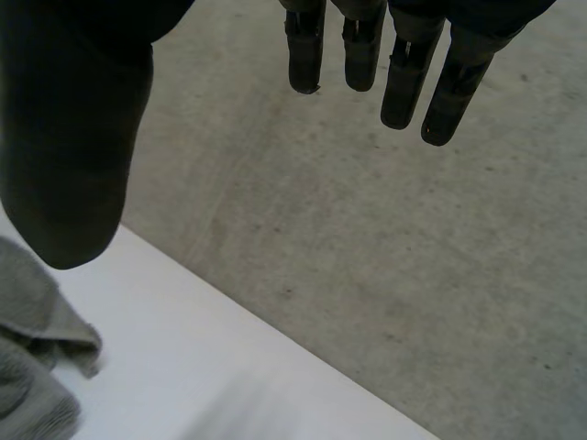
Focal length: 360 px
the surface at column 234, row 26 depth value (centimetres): 69.1
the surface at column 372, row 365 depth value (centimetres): 66.1
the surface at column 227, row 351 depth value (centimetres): 55.8
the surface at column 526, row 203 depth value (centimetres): 58.7
